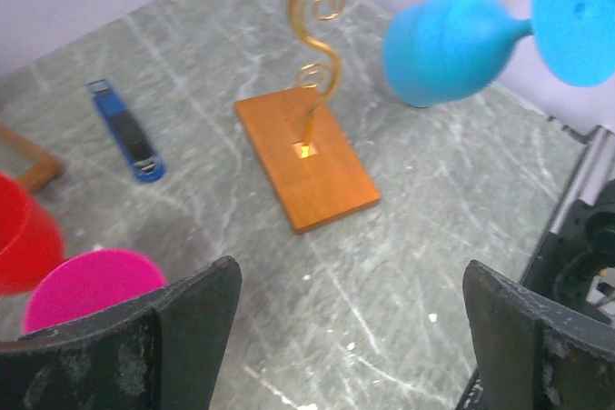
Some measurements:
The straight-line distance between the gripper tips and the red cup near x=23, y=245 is 27 centimetres.
